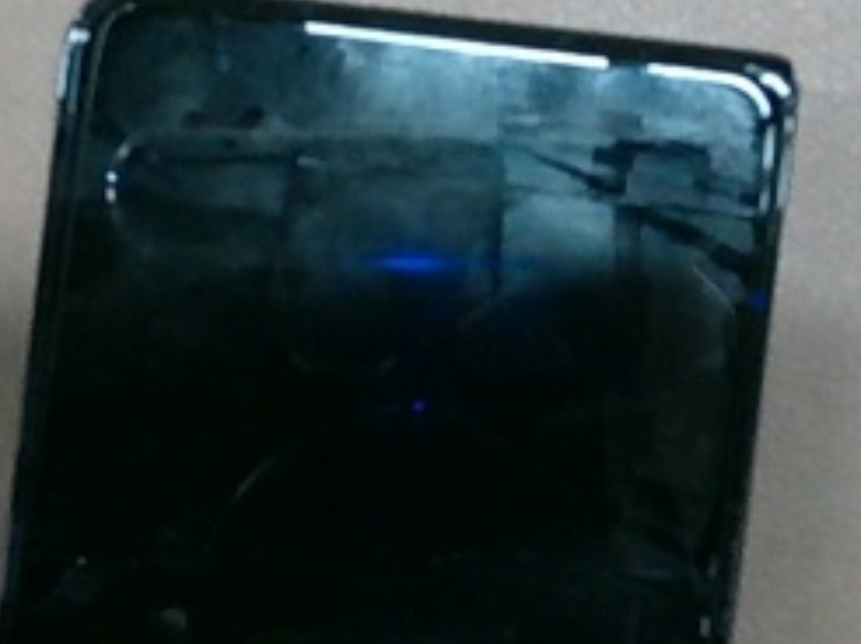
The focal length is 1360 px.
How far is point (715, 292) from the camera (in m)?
0.126
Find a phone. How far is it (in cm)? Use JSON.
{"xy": [397, 351], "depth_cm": 12.7}
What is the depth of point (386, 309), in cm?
12.7
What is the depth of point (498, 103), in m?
0.127
